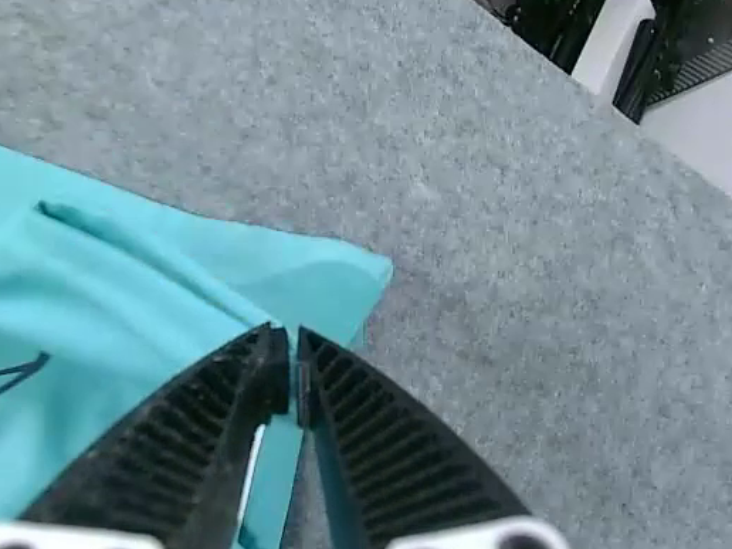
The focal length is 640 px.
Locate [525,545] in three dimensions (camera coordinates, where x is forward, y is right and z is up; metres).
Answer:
(0.079, 0.019, -0.032)

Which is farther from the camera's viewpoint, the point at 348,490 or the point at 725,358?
the point at 725,358

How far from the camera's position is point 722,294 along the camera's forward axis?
0.367 meters

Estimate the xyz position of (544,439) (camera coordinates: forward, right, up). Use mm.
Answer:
(320, 85, -79)

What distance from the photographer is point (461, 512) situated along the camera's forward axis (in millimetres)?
86

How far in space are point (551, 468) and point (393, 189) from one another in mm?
154

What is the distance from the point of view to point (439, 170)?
319 mm

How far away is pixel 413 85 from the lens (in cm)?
31.9

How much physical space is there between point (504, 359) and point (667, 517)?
0.117 metres

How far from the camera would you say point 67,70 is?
274 millimetres

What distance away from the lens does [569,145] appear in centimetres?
34.4

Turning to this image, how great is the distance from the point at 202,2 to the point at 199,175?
83 mm

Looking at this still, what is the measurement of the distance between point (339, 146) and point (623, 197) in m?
0.158

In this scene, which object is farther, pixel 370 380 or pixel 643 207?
pixel 643 207

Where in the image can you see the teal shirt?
(100,298)

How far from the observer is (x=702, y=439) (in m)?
0.350

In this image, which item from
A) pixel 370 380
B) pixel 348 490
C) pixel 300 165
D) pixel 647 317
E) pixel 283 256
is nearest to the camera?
pixel 348 490

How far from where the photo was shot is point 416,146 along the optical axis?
316 mm
